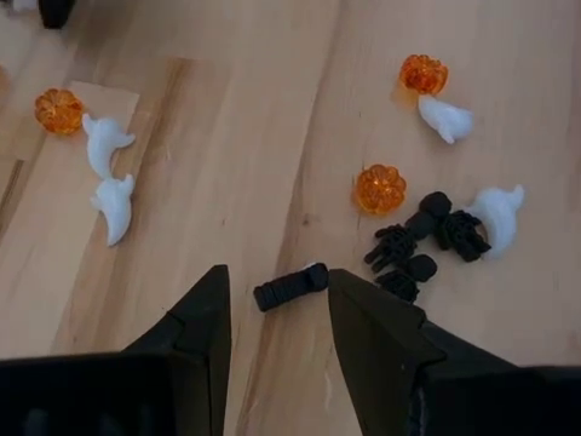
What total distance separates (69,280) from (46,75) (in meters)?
0.117

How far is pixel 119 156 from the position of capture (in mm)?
196

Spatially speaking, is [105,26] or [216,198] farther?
[105,26]

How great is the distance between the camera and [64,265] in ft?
0.595

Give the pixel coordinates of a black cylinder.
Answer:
[288,287]

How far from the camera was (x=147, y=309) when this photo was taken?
0.177 metres

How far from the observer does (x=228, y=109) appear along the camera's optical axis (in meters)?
0.204

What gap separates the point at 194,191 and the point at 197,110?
0.147ft

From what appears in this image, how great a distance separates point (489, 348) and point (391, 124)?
0.113 metres

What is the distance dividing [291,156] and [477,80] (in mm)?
105

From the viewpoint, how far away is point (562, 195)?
193 millimetres

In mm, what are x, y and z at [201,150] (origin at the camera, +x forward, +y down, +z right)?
(198, -34, -46)

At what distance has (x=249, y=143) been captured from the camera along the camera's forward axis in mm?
199

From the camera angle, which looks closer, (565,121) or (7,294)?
(7,294)

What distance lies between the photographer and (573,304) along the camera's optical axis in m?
0.180

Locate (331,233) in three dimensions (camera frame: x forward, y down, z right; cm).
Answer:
(18.7, 0.7, 1.9)

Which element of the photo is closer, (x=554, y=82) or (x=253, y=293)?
(x=253, y=293)

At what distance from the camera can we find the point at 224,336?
86 mm
